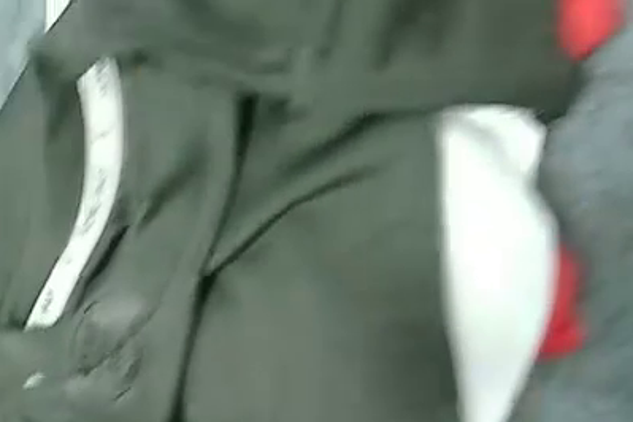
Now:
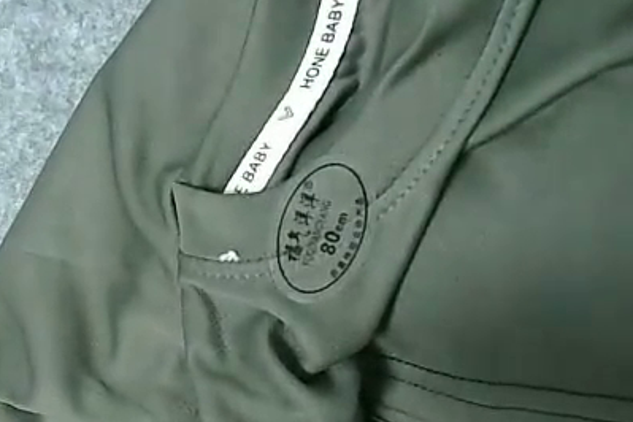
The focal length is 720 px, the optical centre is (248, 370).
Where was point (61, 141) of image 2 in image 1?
out of view
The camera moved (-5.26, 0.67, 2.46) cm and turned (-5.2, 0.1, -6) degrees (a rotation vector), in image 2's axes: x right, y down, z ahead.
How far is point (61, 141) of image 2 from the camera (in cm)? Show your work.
Same point in image 1: out of view, so can't triangulate
Estimated depth ≈ 21.6 cm
